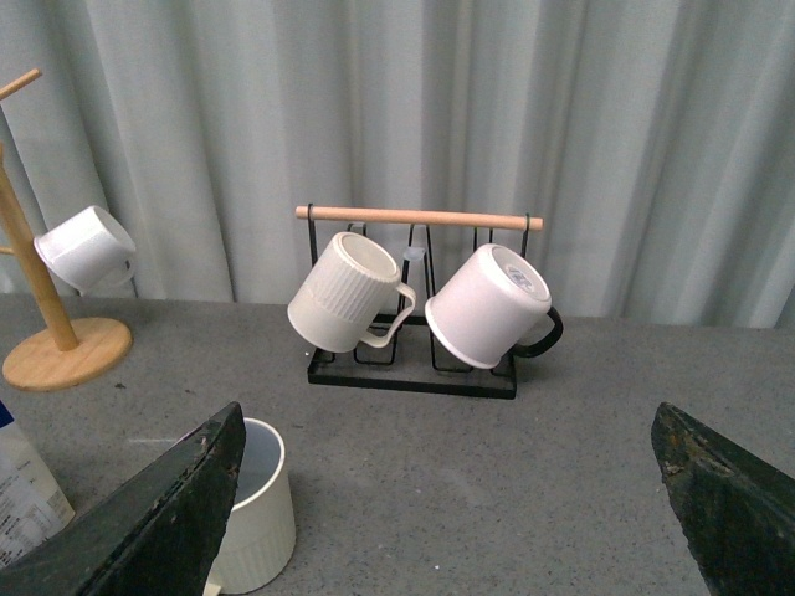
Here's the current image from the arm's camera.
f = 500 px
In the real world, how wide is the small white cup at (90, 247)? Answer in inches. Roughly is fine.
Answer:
About 3 in.
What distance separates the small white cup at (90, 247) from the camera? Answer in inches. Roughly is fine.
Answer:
The small white cup at (90, 247) sits about 20 in away.
